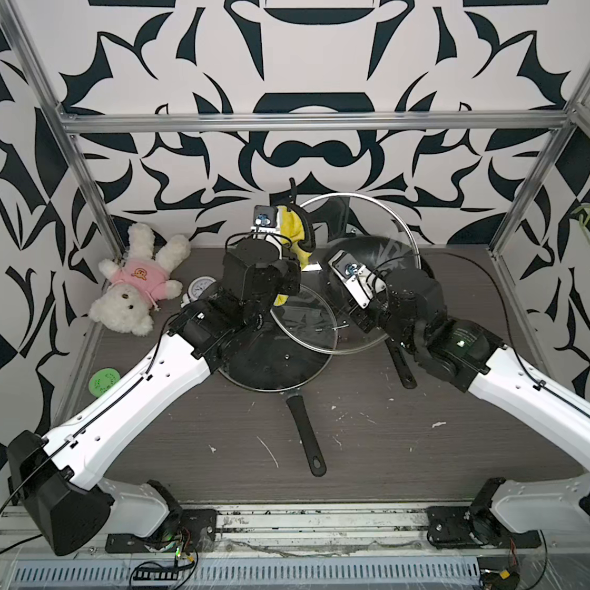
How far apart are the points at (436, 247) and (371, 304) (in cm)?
74.7
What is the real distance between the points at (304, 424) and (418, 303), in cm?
40.1
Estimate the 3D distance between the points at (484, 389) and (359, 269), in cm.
22.8
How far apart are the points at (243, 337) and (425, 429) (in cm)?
57.4
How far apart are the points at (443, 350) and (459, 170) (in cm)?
74.5
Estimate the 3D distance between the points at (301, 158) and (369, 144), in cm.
17.9
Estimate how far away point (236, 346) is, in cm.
50.7
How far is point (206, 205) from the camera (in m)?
1.16
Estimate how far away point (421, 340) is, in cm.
53.2
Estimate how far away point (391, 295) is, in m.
0.53
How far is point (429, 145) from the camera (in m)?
1.03
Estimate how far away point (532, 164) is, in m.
1.06
